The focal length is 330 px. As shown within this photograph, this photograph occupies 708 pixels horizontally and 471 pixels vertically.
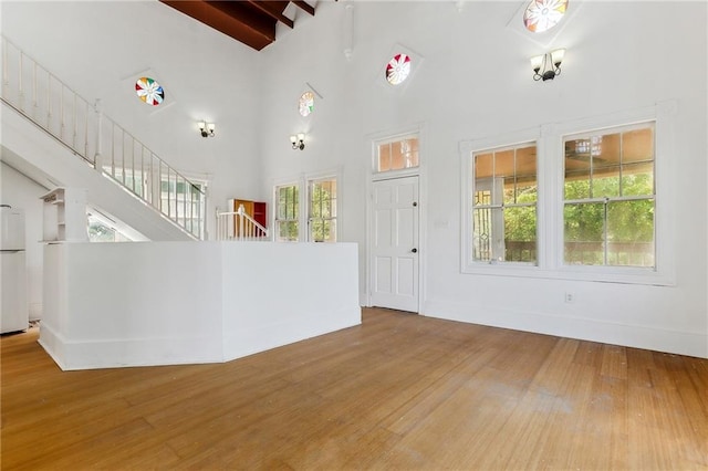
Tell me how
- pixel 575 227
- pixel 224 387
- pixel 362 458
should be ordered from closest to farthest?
pixel 362 458
pixel 224 387
pixel 575 227

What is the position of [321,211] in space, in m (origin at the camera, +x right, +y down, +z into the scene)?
(-0.64, -0.47, 6.43)

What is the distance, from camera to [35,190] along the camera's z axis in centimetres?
464

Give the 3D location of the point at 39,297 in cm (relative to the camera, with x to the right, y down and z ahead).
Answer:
(-452, 90, 467)

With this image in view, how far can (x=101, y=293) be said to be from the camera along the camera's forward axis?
283cm

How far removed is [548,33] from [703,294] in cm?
323

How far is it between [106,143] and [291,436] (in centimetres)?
582

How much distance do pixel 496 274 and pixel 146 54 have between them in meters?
6.96

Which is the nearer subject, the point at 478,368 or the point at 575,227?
the point at 478,368

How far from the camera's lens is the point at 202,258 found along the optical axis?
9.73 feet

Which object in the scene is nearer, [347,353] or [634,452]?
[634,452]

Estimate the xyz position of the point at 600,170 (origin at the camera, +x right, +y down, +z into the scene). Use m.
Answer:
(2.78, -0.73, 3.68)

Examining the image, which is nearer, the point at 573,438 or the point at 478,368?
the point at 573,438

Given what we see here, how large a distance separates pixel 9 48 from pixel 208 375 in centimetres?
568

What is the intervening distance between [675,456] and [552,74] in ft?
12.3

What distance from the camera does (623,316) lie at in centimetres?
344

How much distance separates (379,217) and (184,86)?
465cm

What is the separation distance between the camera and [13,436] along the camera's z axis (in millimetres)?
1840

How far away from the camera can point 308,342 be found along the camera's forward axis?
3568mm

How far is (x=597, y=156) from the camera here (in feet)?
12.1

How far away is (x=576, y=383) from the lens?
2.55m

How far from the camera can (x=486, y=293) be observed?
14.2 feet

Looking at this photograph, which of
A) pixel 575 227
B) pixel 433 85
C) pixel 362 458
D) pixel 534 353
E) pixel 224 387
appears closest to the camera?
pixel 362 458
